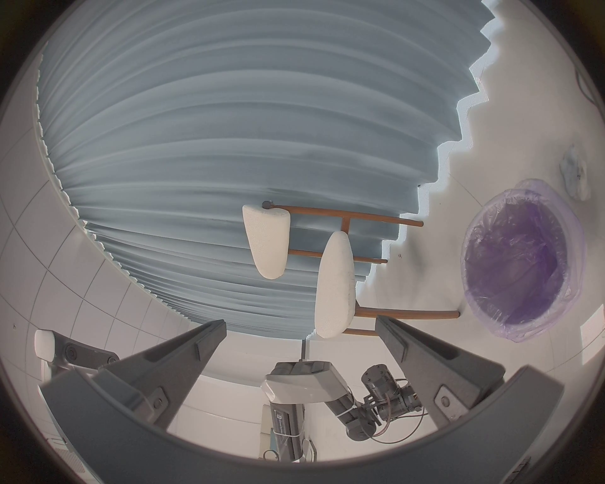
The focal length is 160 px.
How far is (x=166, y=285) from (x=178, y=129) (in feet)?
6.131

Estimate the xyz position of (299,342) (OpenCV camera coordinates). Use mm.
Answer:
(-71, 2361, 3431)

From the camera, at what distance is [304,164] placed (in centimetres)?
61.8

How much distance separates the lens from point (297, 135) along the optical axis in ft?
1.561

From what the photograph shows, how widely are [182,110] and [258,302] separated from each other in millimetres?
1677

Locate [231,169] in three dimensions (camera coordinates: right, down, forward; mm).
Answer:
(-288, -291, 602)

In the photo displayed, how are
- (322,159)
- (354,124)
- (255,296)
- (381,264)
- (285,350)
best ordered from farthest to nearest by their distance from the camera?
(285,350)
(255,296)
(381,264)
(322,159)
(354,124)

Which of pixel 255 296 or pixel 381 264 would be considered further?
pixel 255 296

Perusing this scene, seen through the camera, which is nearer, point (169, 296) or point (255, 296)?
point (255, 296)

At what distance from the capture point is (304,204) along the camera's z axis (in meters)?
0.696

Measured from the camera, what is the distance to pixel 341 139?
48.6 centimetres

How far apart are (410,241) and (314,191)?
1.810 feet

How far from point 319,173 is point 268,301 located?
1395mm

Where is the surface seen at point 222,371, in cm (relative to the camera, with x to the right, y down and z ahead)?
(-177.9, 289.8, 280.6)

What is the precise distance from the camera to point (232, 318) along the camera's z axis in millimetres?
2349

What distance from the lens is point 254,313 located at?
1.992 meters

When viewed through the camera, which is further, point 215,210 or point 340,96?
point 215,210

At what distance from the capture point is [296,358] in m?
3.248

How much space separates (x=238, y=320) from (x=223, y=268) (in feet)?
5.800

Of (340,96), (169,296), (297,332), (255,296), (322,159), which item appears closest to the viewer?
(340,96)

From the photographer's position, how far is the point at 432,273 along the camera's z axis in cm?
56.8

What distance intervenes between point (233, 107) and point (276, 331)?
3237mm

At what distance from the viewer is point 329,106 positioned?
1.492 ft
